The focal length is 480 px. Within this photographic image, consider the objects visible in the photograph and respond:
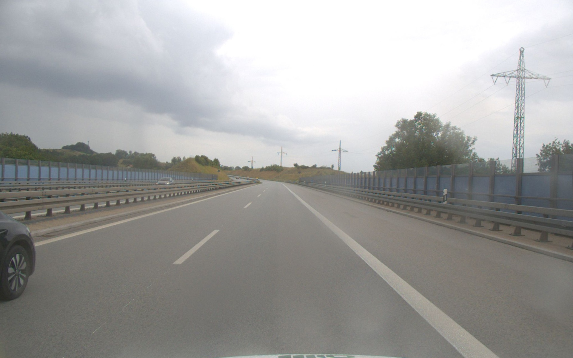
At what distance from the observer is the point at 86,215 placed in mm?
16828

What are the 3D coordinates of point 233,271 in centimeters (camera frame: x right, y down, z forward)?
(-97, 152, 807)

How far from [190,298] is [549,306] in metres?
4.50

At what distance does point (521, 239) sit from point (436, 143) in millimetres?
37448

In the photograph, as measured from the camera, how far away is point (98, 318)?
17.4 ft

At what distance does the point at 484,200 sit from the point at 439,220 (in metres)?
2.49

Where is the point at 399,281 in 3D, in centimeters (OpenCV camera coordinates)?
(167, 155, 744)

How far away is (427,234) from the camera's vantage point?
45.5 ft

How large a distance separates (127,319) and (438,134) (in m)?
43.6

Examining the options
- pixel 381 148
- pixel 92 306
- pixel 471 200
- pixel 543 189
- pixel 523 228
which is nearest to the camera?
pixel 92 306

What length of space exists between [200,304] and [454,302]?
3194 mm

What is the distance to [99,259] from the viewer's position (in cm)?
894

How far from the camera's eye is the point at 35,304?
5783mm

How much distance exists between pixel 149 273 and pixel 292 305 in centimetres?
297

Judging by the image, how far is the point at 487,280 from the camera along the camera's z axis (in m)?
7.51

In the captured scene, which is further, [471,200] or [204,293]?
[471,200]

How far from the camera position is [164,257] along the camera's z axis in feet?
30.1

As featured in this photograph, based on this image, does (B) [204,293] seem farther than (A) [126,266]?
No

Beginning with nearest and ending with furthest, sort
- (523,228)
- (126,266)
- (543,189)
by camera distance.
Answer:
(126,266) < (523,228) < (543,189)

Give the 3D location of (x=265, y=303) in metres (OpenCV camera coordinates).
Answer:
(-0.32, 1.50, 5.91)

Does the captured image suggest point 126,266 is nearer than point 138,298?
No

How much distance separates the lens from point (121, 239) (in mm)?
12014

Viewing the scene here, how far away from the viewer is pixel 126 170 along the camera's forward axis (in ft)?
232
